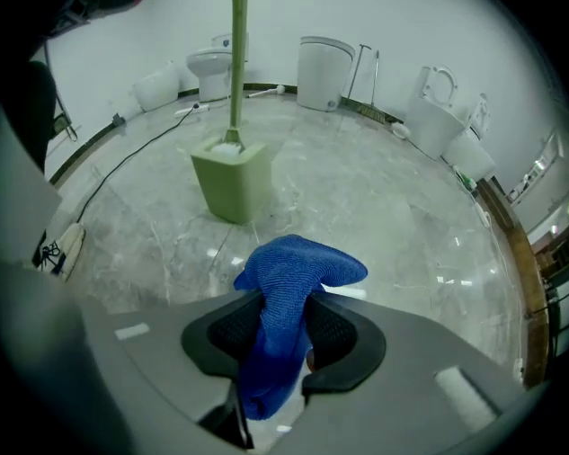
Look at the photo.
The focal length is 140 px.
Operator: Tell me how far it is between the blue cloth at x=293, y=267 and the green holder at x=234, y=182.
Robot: ~12.1 cm
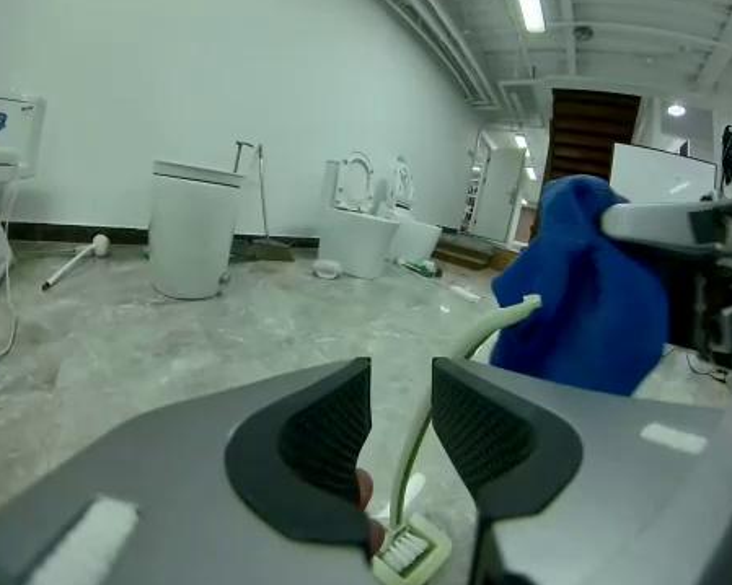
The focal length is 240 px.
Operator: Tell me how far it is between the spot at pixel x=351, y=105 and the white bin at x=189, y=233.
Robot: ~164.4 cm
